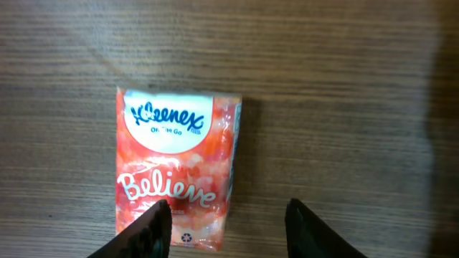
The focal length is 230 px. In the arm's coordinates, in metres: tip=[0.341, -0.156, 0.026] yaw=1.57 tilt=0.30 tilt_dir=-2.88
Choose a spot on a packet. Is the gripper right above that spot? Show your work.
Packet: pixel (177, 131)
Where the gripper would land: (229, 200)
Error right in the image: about -0.022 m
Error up in the image: about 0.032 m
Image right, in the arm's axes = (cos(yaw), sin(yaw)) = (cos(1.57), sin(1.57)) = (0.001, 1.000)
Image up, in the arm's axes = (-sin(yaw), cos(yaw)) = (-1.000, 0.001)
Move = error right * image right + error up * image up = -0.022 * (0.001, 1.000) + 0.032 * (-1.000, 0.001) = (-0.032, -0.022) m
New position = tip + move = (0.341, -0.156) + (-0.032, -0.022) = (0.309, -0.178) m
Length of the move = sqrt((-0.032)^2 + (-0.022)^2) = 0.039 m
Lined up (within 0.02 m)? 0.039 >= 0.02, so no
